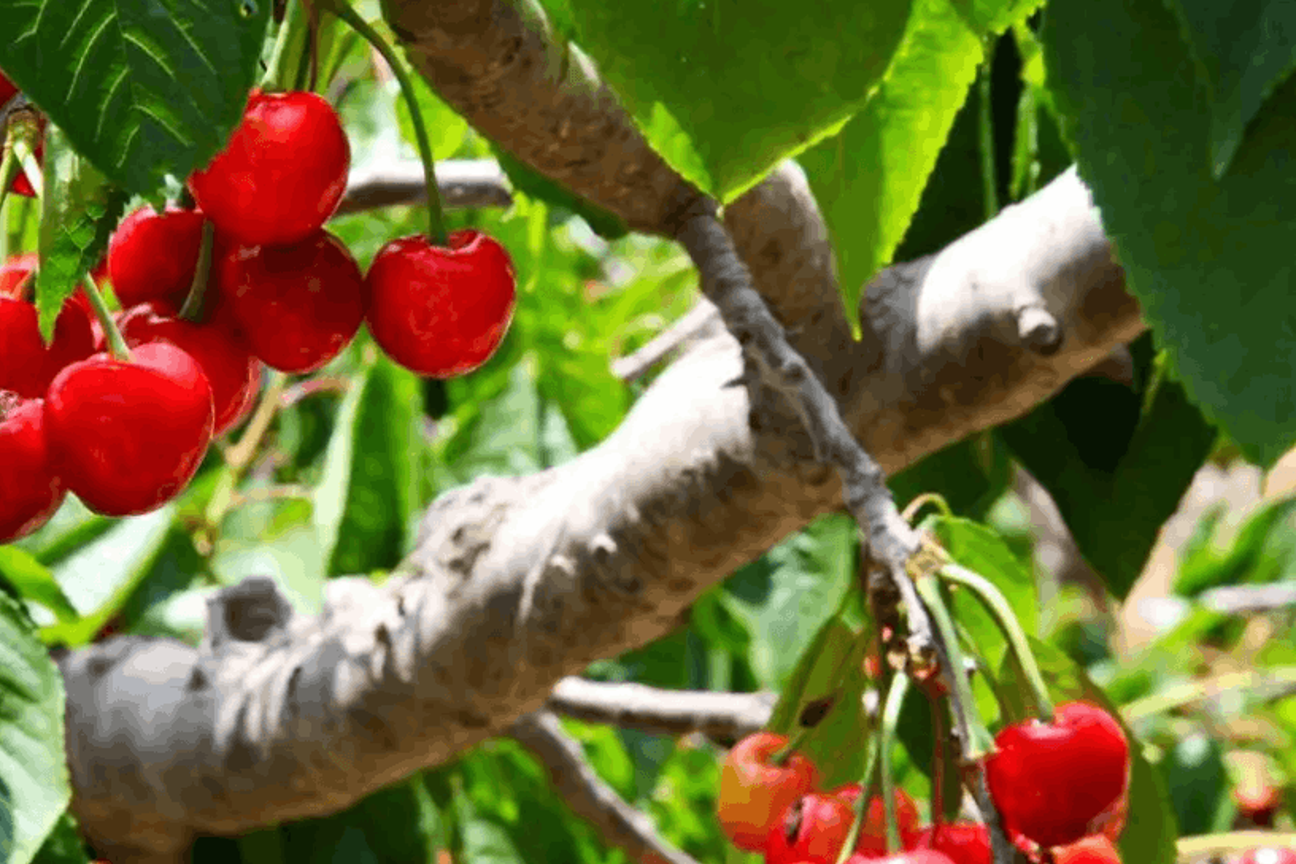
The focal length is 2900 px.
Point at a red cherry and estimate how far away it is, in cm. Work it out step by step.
Location: (129, 428)
Opposite edges: (70, 488), (194, 358)
Apparent size = √((194 - 70)² + (488 - 358)²) = 180 px
Real size ≈ 2.2 cm
Depth = focal length × real size / apparent size = 2900 × 2.2 / 180 = 35.4 cm
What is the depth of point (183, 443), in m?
0.363
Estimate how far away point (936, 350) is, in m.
0.486
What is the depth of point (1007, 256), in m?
0.474
